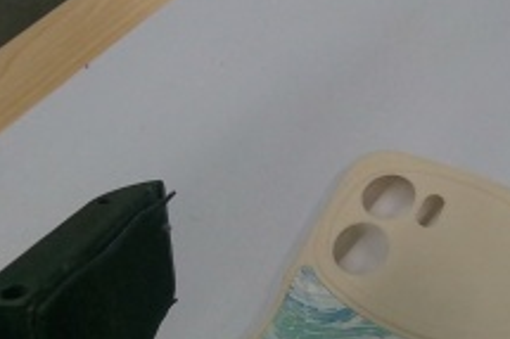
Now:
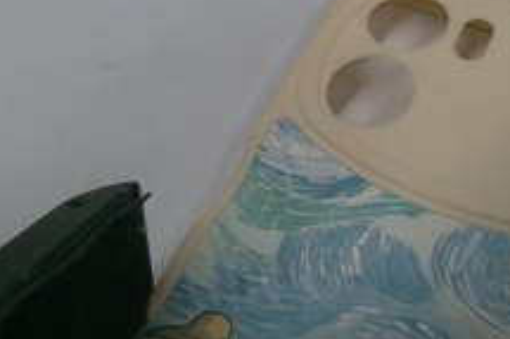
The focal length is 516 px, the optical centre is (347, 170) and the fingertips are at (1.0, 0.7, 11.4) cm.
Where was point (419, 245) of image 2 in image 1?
out of view
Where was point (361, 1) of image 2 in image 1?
[360, 179]
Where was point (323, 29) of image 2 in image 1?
[333, 201]
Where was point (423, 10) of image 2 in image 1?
[401, 184]
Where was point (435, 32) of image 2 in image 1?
[406, 202]
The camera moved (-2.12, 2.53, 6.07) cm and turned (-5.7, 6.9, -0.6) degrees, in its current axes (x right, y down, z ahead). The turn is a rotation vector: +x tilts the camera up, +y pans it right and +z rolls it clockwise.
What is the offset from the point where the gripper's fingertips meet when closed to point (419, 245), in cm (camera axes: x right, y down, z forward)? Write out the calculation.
Same point in image 1: out of view, so can't triangulate
Depth by eye ≈ 9.2 cm
Right of the camera = (x - centre x) × depth / focal length = (419 - 347) × 9.2 / 516 = 1.3 cm
Down from the camera = (y - centre y) × depth / focal length = (245 - 170) × 9.2 / 516 = 1.3 cm
From the fingertips = (right, down, depth) - fingertips = (1.3, 1.3, 9.2) - (1.0, 0.7, 11.4) = (0.3, 0.6, -2.2) cm
Between the fingers? yes
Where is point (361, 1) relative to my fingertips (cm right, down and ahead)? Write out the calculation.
Same point in image 1: (360, 179)
Lens distortion: small
With the camera's turn undone = (360, 179) rotated by (5.7, -6.9, 0.6) degrees = (298, 127)
Disparity in y = 127 - 1 = 126 px
Pixels from centre = 127 - 170 = -43 px
Depth = (focal length × move down - pixels from centre × move ahead) / disparity = (516 × 2.53 - (-43) × 6.07) / 126 = (1305.48 - (-261.01)) / 126 = 1566.49 / 126 = 12.4 cm
Right of the camera = (x - centre x) × depth / focal length = (361 - 347) × 12.4 / 516 = 0.3 cm
Down from the camera = (y - centre y) × depth / focal length = (1 - 170) × 12.4 / 516 = -4.1 cm
From the fingertips = (right, down, depth) - fingertips = (0.3, -4.1, 12.4) - (1.0, 0.7, 11.4) = (-0.7, -4.8, 1.0) cm
Between the fingers? no
